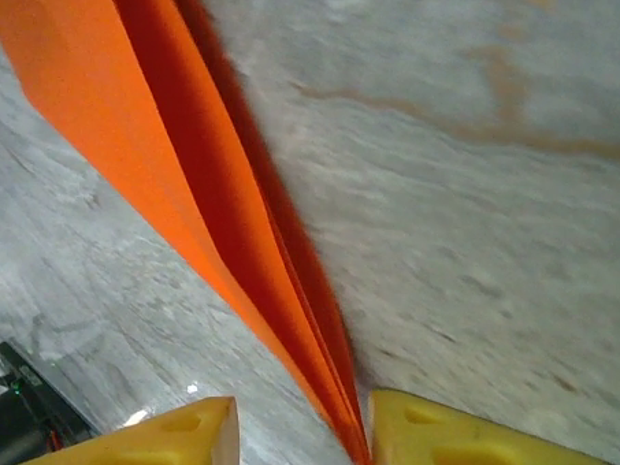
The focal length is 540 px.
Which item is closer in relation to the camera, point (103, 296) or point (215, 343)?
point (215, 343)

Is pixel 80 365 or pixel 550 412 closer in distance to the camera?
pixel 550 412

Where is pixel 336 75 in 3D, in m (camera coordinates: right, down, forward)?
(0.003, -0.020, 0.069)

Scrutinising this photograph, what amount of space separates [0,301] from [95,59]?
1.173 feet

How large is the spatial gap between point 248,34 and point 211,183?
2.7 centimetres

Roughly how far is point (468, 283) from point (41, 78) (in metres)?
0.124

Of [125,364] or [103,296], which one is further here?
[125,364]

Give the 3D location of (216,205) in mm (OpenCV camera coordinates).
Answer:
(-16, -5, 93)

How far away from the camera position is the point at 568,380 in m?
0.065

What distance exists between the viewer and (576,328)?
6.1 cm

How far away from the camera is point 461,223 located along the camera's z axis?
6.6cm

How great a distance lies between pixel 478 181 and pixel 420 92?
0.040 ft

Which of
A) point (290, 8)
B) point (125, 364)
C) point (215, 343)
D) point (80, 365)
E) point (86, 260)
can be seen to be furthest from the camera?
point (80, 365)

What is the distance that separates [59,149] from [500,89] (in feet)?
0.456

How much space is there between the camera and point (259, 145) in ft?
0.287

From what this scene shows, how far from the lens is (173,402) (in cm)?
18.9

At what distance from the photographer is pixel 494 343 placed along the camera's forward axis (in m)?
0.071

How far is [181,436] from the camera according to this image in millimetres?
76

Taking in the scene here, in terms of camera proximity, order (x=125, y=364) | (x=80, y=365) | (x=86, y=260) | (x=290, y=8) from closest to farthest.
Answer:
(x=290, y=8), (x=86, y=260), (x=125, y=364), (x=80, y=365)

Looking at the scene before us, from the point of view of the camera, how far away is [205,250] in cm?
10.5

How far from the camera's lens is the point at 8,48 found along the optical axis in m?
0.146

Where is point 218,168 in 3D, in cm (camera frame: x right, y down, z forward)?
(-1.6, -1.1, 9.1)

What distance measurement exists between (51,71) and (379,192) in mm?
100
